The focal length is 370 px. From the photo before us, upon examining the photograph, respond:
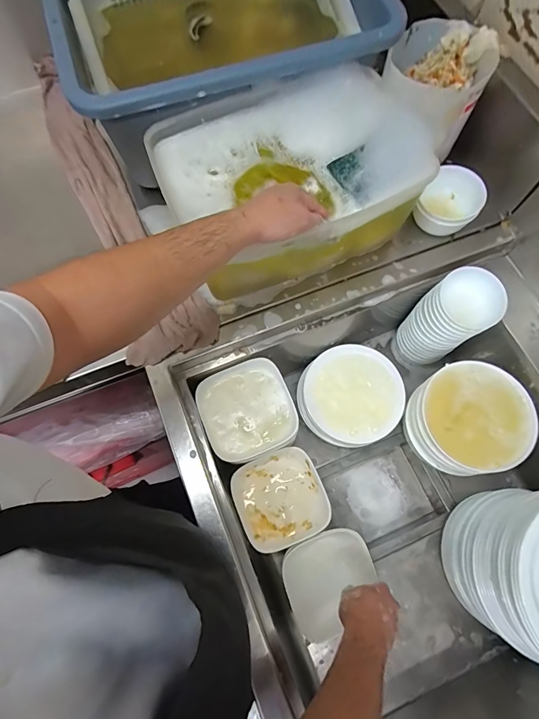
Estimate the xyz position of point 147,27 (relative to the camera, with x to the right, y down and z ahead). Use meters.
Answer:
(-0.223, -0.608, 0.684)

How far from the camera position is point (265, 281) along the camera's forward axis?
595 mm

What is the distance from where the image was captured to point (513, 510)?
561 millimetres

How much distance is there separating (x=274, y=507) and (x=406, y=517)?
31.3 cm

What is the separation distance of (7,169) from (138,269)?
855 millimetres

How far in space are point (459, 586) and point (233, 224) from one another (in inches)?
27.53

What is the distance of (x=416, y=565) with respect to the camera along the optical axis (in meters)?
0.697

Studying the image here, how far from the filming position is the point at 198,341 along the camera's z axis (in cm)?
59.3

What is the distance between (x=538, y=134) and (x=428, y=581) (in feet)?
2.575

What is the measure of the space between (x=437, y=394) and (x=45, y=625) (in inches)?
24.50

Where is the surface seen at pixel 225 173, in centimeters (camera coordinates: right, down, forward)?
(-6.4, -26.9, 54.3)

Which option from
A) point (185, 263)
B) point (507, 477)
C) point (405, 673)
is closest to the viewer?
point (185, 263)

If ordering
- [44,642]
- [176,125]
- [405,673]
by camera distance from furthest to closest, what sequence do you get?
[405,673] > [176,125] > [44,642]

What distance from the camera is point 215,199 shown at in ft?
1.772

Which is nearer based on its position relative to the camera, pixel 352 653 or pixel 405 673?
pixel 352 653

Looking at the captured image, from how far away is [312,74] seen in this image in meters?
0.551

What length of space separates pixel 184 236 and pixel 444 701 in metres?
0.831

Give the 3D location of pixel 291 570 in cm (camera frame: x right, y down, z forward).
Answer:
(3.8, 36.6, 64.8)

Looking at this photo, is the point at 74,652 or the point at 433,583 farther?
the point at 433,583

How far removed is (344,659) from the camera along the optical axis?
1.402 feet

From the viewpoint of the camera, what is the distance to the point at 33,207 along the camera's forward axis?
1057mm

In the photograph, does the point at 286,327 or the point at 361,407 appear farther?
the point at 361,407

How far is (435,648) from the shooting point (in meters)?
0.651
